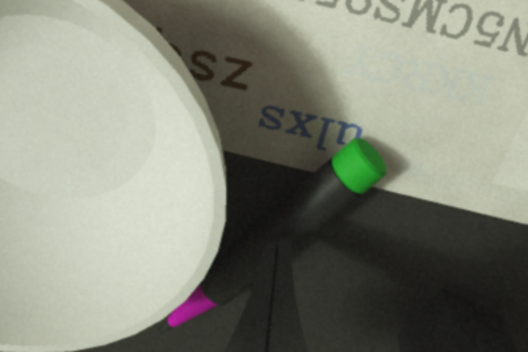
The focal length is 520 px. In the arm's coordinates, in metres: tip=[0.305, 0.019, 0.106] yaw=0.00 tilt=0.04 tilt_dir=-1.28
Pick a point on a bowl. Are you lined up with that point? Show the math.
Bowl: at (42, 155)
Where the gripper would land: (279, 236)
Offset right in the picture ≈ -0.076 m
Offset up in the picture ≈ 0.023 m
Picture right, in the arm's axes = (cos(yaw), sin(yaw)) = (cos(0.00), sin(0.00)) = (1.000, 0.000)
Picture up, in the arm's axes = (-sin(yaw), cos(yaw)) = (0.000, 1.000)
Move = offset right · picture right + offset up · picture up = -0.076 · (1.000, 0.000) + 0.023 · (0.000, 1.000) = (-0.076, 0.023) m
Goal = tip + move = (0.305, 0.019) + (-0.076, 0.023) = (0.229, 0.042) m
Distance to move = √((-0.076)² + 0.023²) = 0.079 m
Lined up (within 0.02 m)? 0.079 ≥ 0.02, so no
